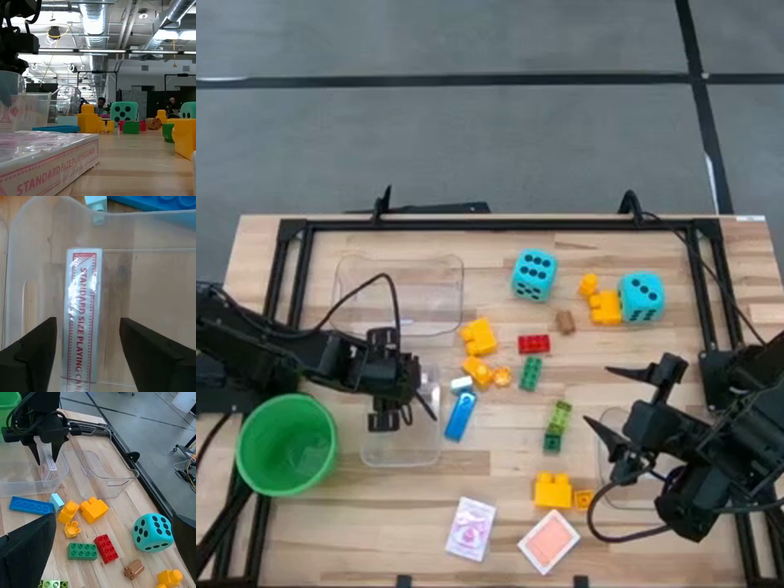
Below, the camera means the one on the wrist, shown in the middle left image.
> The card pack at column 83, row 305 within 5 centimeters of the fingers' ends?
Yes.
